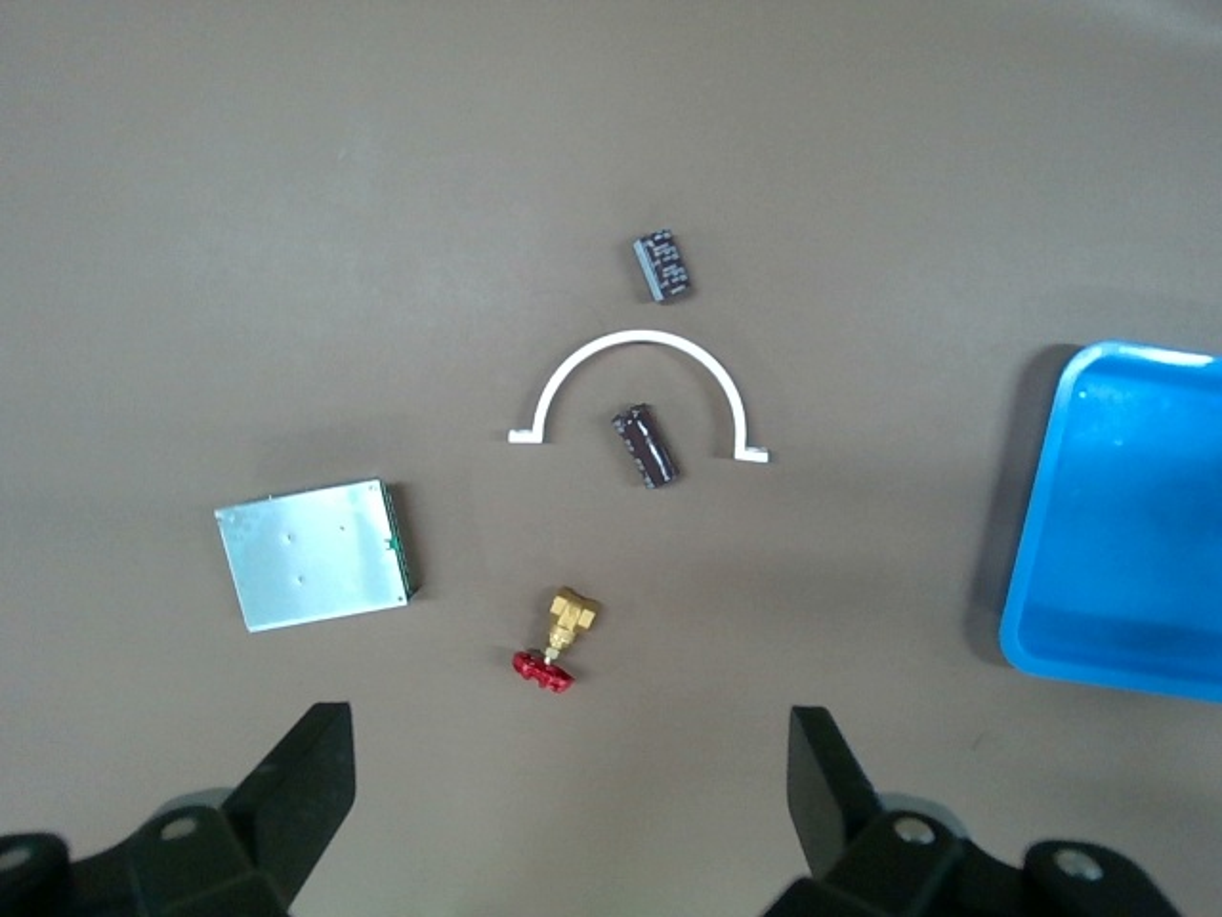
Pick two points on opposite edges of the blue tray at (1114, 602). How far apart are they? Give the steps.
Actual span ~ 26.2 cm
Edges: (1108, 683), (1155, 349)
Span in pixels = sqrt((1155 - 1108)**2 + (683 - 349)**2) = 337 px
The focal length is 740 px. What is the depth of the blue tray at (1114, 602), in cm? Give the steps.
Distance = focal length * actual span / span in pixels = 740 * 26.2 / 337 = 57.5 cm
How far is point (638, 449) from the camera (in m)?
0.56
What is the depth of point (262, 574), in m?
0.57
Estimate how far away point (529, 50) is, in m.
0.54
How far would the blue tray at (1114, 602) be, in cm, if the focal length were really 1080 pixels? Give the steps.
Distance = focal length * actual span / span in pixels = 1080 * 26.2 / 337 = 84.0 cm
